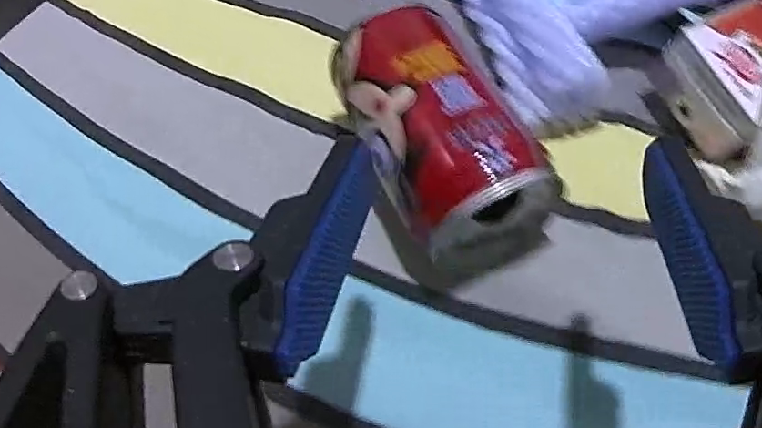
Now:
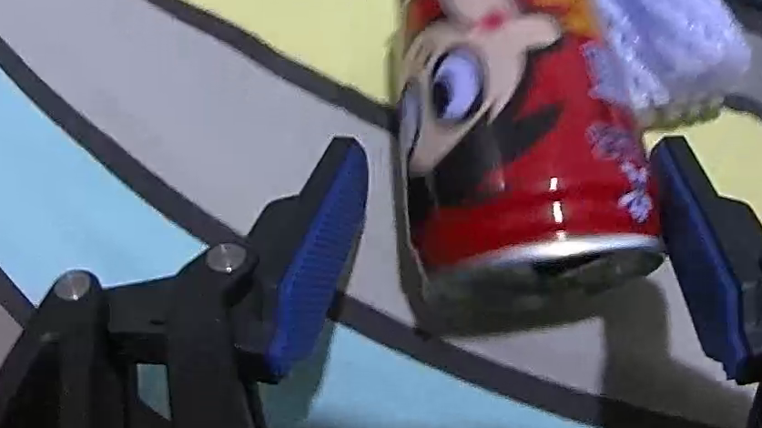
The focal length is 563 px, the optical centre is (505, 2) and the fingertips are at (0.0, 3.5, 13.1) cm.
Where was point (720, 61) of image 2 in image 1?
[584, 85]
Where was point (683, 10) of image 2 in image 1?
[557, 53]
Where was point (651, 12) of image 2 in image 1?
[537, 56]
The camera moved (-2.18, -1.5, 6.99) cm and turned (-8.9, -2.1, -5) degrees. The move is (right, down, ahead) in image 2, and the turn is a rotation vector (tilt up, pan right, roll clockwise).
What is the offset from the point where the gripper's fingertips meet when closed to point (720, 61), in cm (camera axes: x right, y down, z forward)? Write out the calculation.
Match in image 1: (584, 85)
Lens distortion: too large to triangulate
Depth ≈ 14.6 cm
Right of the camera ≈ 5.9 cm
Down from the camera ≈ 1.6 cm
Offset = (right, down, depth) − fingertips = (5.9, 1.6, 14.6) − (0.0, 3.5, 13.1) = (5.9, -1.9, 1.5) cm
Is that point where the fingertips would close? no
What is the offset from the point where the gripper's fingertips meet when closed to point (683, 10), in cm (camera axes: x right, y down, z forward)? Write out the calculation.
Match in image 1: (557, 53)
Lens distortion: small
With the camera's turn undone = (557, 53) rotated by (8.9, 2.1, 5) degrees = (577, -29)
Parallax in x = 577 − 683 = -106 px
Pixels from centre = 577 − 505 = 72 px
Depth = (focal length × move right − pixels from centre × move ahead) / parallax = (563 × (-2.18) − 72 × 6.99) / (-106) = (-1227.34 − 503.28) / (-106) = -1730.62 / (-106) = 16.3 cm
Right of the camera ≈ 5.3 cm
Down from the camera ≈ 0.3 cm
Offset = (right, down, depth) − fingertips = (5.3, 0.3, 16.3) − (0.0, 3.5, 13.1) = (5.3, -3.2, 3.2) cm
Is that point where the fingertips would close? no
